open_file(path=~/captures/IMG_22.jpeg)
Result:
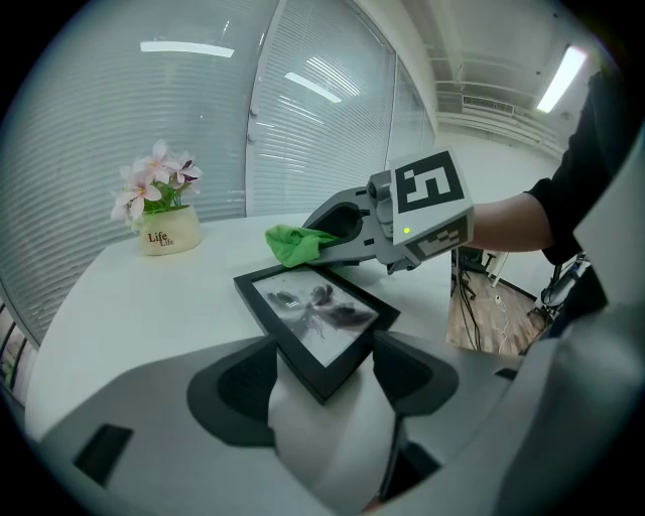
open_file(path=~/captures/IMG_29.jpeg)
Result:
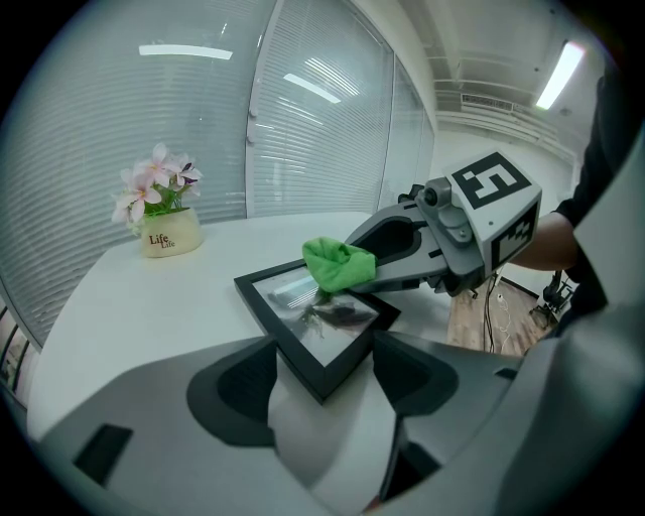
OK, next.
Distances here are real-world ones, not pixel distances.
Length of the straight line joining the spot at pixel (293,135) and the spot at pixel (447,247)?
Around 66.6 cm, point to point.

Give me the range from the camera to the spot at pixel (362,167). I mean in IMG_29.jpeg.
The depth is 85.5 cm.

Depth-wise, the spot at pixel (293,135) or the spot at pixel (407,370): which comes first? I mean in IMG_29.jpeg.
The spot at pixel (407,370), by the look of it.

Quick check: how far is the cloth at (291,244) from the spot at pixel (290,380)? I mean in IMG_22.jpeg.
Around 13.8 cm, point to point.

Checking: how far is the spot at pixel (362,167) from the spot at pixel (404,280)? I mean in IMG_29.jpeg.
Just about 95.5 cm.

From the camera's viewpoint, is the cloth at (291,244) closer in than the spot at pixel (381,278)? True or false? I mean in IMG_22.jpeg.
true

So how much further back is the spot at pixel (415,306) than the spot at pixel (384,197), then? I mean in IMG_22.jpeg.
By about 2.8 cm.

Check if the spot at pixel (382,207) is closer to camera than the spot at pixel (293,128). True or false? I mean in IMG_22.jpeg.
true

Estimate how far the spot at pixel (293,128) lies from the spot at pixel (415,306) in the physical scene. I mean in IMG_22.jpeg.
Looks like 70.1 cm.

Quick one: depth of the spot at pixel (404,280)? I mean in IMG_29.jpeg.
The spot at pixel (404,280) sits about 13.0 cm away.

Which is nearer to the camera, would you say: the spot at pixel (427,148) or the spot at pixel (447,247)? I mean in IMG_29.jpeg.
The spot at pixel (447,247), I think.

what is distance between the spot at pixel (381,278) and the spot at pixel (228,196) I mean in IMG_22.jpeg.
I'd say 53.7 cm.

